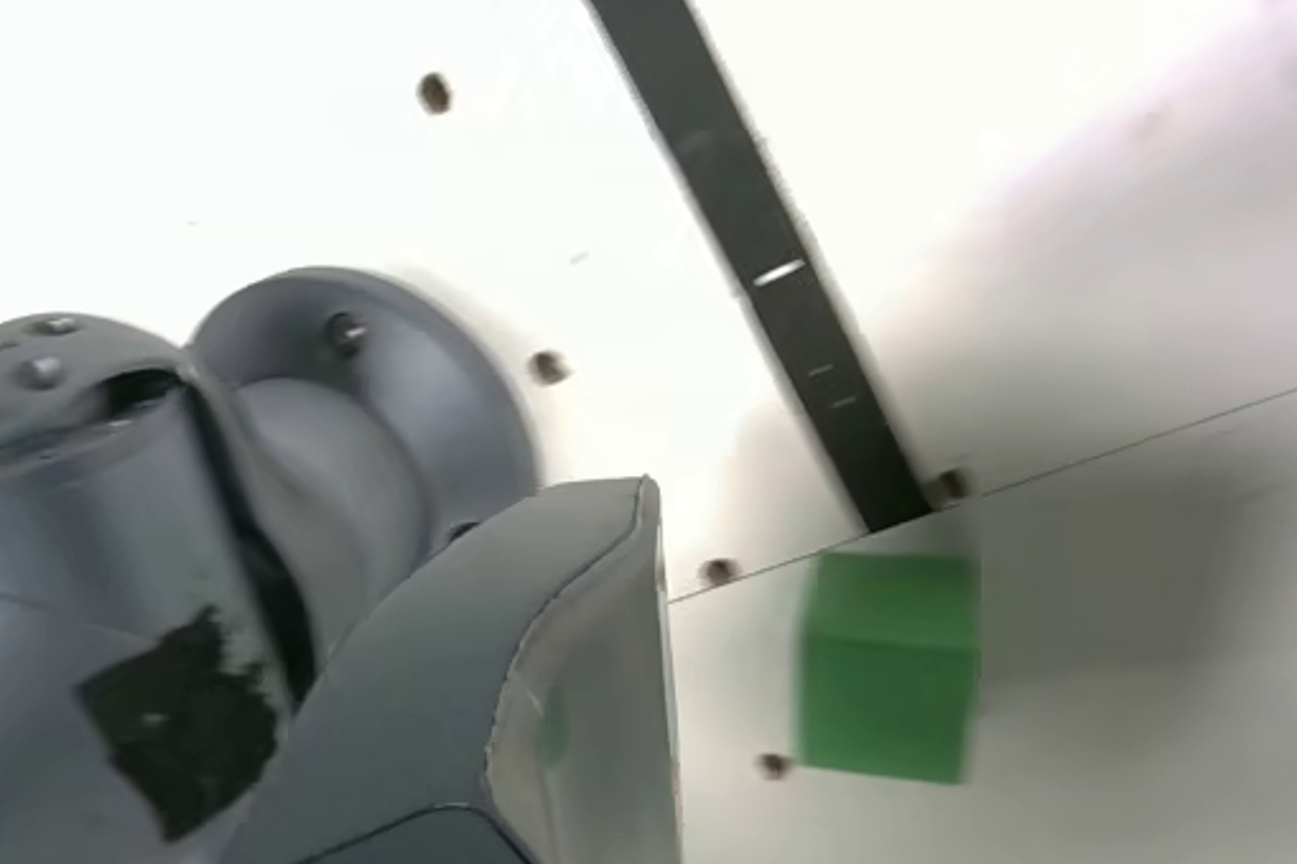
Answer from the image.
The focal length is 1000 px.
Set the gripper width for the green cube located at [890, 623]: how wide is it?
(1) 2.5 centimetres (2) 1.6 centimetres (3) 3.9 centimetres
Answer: 3
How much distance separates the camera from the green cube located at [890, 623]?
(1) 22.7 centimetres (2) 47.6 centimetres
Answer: 1
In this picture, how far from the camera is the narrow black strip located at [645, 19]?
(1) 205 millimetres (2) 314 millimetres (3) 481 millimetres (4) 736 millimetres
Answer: 1
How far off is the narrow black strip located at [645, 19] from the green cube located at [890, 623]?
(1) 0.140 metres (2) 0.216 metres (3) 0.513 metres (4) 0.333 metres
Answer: 1
